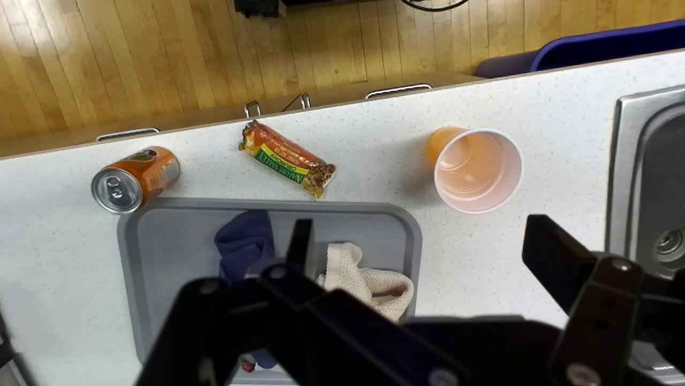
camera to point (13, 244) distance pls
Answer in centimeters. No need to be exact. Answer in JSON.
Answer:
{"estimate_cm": 54}
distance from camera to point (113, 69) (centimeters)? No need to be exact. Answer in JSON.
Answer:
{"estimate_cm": 126}
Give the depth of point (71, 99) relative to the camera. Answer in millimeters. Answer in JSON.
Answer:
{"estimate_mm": 1298}
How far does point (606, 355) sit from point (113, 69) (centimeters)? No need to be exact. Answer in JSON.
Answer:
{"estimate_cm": 149}
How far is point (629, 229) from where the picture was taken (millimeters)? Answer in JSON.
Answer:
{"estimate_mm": 559}
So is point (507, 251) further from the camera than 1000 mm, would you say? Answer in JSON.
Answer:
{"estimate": false}
